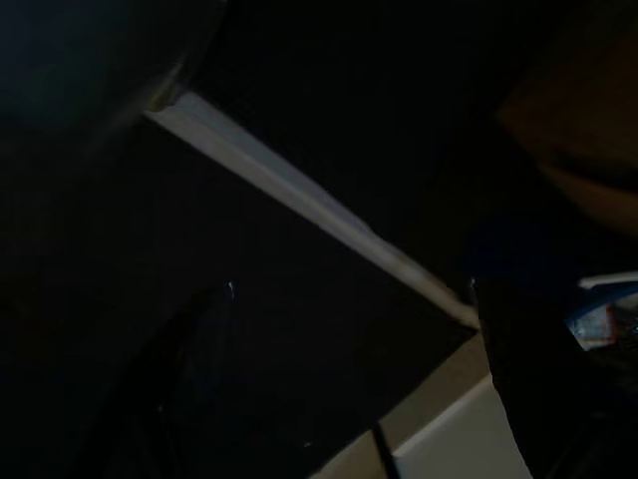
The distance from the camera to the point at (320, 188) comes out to 70.1 cm.
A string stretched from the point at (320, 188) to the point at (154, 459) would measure 64.5 cm.
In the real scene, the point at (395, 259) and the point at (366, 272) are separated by 6.3 cm, point to point.
